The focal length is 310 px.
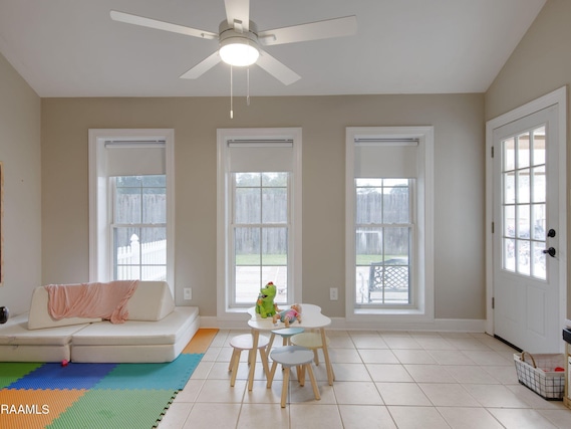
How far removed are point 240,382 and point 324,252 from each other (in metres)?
1.52

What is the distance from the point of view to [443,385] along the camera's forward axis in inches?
87.5

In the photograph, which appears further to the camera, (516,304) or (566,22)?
(516,304)

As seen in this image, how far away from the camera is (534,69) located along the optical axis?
257 cm

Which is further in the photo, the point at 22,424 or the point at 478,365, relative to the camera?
the point at 478,365

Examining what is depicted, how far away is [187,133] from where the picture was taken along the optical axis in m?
3.30

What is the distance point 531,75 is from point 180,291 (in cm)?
382

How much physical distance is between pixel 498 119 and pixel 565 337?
1992 mm

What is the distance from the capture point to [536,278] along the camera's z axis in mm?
2581

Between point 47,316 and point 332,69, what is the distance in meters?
3.42

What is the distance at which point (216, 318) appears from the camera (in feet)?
10.8

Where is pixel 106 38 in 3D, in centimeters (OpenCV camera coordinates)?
(-156, -153, 266)

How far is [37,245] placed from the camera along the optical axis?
324cm

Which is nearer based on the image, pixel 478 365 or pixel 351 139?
pixel 478 365

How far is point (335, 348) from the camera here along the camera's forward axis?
2.81 meters

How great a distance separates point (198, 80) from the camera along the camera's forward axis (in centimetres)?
309

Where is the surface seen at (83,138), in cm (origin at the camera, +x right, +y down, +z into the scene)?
(-218, -82, 329)

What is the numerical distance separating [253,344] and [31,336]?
1870 mm

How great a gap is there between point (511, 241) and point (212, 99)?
128 inches

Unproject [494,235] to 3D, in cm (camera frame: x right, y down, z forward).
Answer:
(208, 21, 310)

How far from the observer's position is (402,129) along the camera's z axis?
3240 mm

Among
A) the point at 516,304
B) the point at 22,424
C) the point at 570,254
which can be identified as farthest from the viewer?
the point at 516,304

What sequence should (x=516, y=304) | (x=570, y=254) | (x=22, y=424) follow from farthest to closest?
(x=516, y=304)
(x=570, y=254)
(x=22, y=424)
